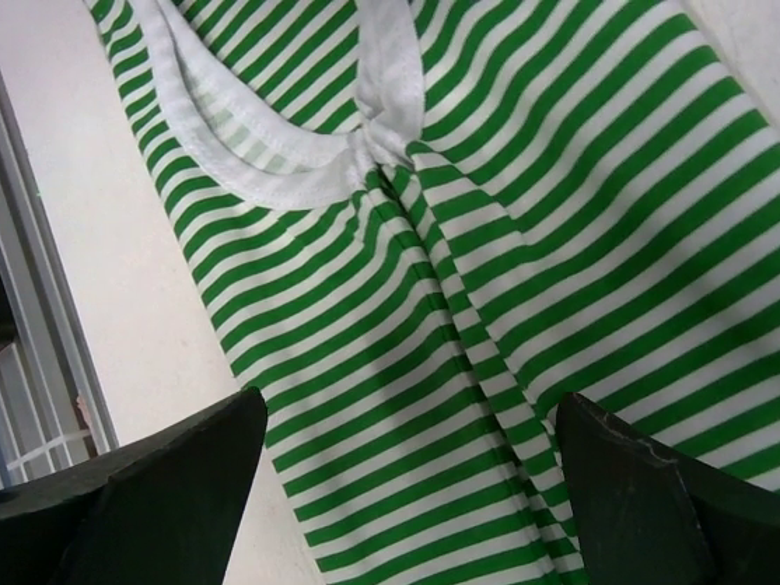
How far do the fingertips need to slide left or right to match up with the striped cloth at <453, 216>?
Approximately 0.5 in to the right.
